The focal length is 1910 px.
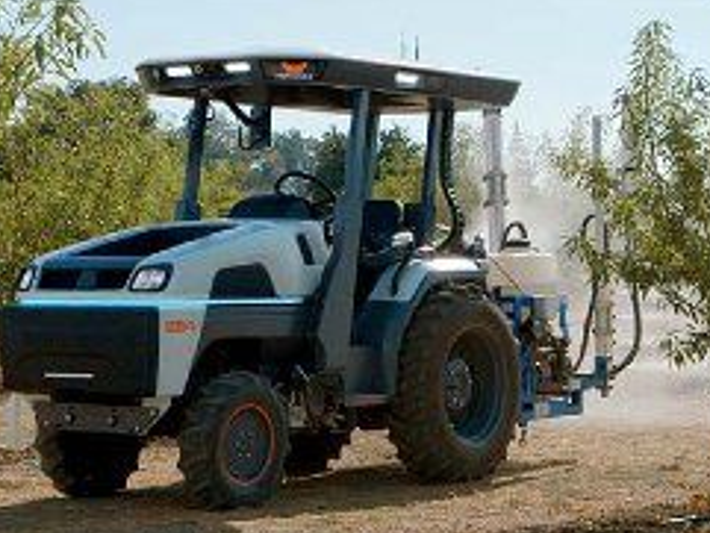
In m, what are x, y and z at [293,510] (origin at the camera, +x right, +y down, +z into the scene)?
(-0.47, 1.85, 14.47)

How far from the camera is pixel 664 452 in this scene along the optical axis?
1881cm

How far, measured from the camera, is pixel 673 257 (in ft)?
47.7

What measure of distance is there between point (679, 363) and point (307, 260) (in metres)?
2.95

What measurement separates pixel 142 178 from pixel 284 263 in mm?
12344

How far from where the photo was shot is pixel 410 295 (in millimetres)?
15346

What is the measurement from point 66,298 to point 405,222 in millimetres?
3538

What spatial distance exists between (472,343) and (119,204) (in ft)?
26.4

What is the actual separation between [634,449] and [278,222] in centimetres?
582

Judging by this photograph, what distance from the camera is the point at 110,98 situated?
20844 millimetres

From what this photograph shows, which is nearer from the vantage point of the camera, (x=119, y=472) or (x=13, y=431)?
(x=119, y=472)

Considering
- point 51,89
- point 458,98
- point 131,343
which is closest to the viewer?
point 51,89

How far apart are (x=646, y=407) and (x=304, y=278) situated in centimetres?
1062

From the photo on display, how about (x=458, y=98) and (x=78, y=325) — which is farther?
(x=458, y=98)

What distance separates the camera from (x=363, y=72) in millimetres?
14838

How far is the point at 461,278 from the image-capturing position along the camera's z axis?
53.0ft

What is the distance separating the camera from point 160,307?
1344cm

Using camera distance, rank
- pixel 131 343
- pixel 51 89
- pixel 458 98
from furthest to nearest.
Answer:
pixel 458 98 → pixel 131 343 → pixel 51 89

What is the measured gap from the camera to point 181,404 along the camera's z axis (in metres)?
14.4

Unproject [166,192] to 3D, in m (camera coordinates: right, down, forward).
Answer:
(-2.66, -1.04, 26.89)

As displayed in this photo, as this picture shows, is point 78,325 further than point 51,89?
Yes

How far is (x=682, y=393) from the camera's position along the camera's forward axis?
2658cm

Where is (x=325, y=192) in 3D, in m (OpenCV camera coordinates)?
(-0.24, -0.61, 15.75)
